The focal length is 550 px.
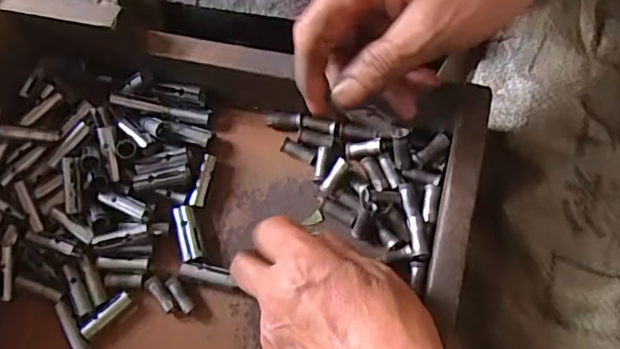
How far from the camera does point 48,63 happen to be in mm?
389

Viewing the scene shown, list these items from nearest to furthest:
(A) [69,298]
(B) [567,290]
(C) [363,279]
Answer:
(C) [363,279], (B) [567,290], (A) [69,298]

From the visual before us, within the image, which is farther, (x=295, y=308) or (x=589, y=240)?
(x=589, y=240)

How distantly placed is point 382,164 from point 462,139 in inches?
2.54

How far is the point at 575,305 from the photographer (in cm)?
32.2

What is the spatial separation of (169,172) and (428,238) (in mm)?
172

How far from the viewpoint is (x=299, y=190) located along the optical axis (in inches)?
14.59

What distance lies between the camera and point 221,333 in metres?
0.350

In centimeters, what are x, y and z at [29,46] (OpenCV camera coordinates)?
(-19.4, -8.9, 37.8)

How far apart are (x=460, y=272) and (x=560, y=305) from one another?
0.263 ft

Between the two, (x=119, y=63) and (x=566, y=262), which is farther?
(x=119, y=63)

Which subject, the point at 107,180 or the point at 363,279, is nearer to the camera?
the point at 363,279

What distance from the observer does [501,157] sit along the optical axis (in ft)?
1.167

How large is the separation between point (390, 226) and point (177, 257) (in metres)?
0.143

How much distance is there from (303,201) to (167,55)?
0.130 metres

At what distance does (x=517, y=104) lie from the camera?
1.160 feet

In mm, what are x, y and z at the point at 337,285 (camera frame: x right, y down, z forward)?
(13, 51, 252)

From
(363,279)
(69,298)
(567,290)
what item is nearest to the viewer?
(363,279)

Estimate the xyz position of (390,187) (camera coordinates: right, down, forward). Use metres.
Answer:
(0.052, 0.008, 0.353)

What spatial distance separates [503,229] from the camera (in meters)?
0.349

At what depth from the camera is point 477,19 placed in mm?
248

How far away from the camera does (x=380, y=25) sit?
0.939 ft

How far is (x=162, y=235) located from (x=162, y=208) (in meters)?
0.018
